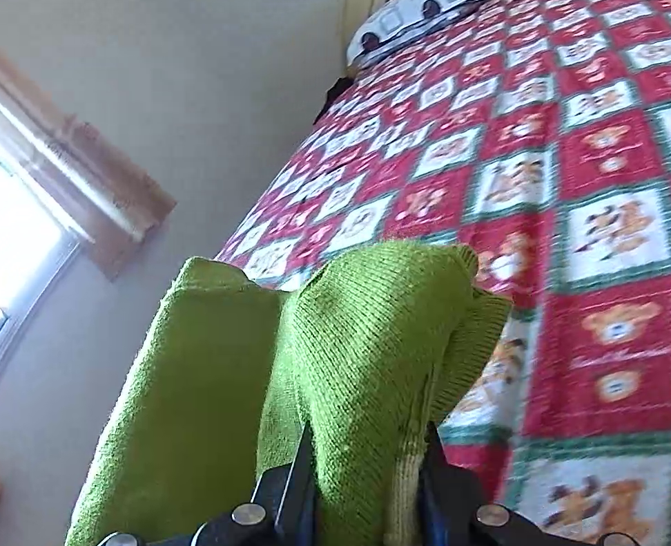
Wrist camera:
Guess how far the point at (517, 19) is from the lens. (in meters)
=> About 0.757 m
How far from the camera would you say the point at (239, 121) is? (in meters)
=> About 1.954 m
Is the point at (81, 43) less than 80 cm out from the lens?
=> No
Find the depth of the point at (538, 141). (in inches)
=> About 14.5 in
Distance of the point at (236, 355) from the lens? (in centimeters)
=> About 21.4 cm
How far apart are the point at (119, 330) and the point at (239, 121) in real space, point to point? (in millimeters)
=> About 1120 mm
